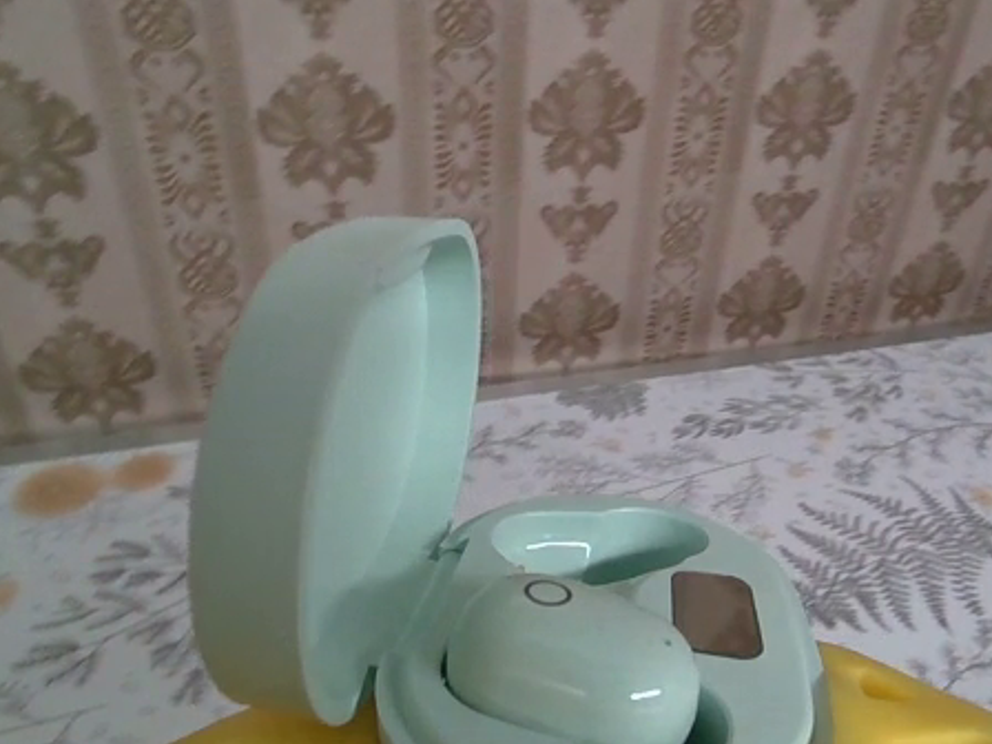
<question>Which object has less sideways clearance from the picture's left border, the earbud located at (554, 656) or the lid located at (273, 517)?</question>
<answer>the lid</answer>
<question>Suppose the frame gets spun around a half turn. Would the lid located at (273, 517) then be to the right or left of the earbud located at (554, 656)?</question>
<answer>right</answer>
